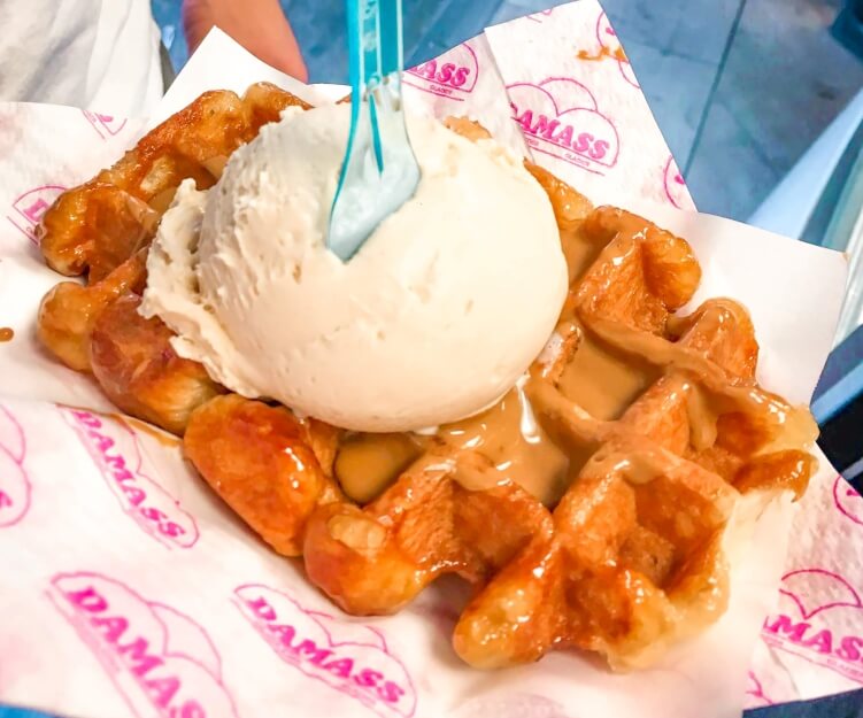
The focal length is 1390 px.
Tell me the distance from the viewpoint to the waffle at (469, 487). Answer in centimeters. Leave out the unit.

24.1

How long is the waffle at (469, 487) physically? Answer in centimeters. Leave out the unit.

13.8

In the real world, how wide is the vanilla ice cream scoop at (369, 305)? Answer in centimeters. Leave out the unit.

7.1

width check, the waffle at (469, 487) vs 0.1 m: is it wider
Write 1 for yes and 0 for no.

0

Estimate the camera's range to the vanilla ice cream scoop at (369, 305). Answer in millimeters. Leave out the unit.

231

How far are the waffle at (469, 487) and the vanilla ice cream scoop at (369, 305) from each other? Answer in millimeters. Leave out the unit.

37

